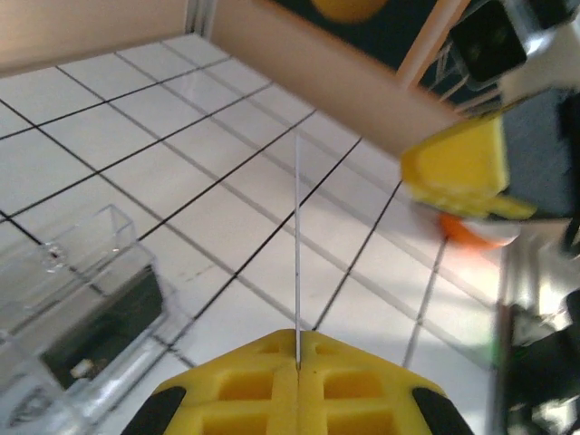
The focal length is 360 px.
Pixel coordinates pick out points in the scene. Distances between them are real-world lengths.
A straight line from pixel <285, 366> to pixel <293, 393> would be 9 mm long.
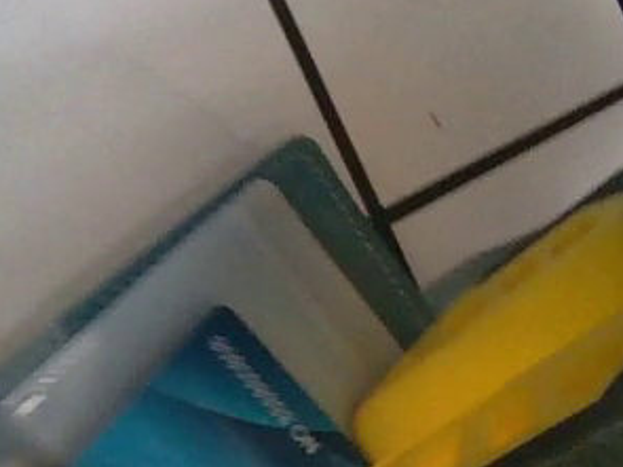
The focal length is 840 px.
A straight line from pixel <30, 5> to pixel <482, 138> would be 99 mm long.
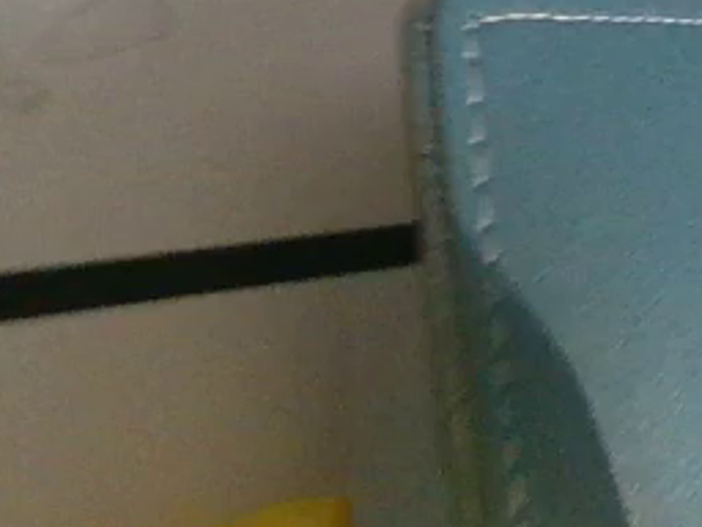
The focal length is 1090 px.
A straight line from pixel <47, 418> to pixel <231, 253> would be 19 mm long.
